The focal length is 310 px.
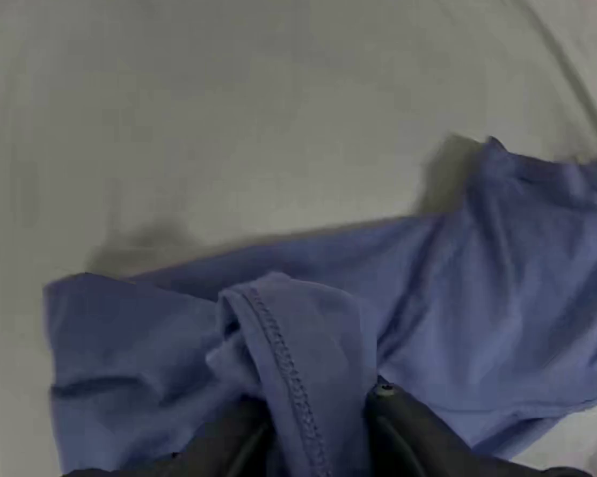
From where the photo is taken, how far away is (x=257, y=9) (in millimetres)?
176

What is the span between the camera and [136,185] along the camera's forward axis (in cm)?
15.5

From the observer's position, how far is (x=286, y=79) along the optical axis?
0.173m

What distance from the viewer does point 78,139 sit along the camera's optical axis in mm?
152

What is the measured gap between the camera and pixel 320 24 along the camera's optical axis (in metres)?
0.180

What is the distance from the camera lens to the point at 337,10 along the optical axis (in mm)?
182

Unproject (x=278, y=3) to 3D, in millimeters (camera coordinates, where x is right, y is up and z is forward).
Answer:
(-18, 168, 178)

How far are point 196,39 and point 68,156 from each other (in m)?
0.110

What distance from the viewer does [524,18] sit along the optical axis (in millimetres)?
209

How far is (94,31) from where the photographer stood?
0.163 m

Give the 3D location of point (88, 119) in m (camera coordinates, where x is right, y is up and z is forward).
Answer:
(-0.131, 0.074, 0.154)

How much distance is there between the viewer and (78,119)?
15.2cm

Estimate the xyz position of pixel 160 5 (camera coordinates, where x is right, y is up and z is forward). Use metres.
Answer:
(-0.107, 0.172, 0.170)
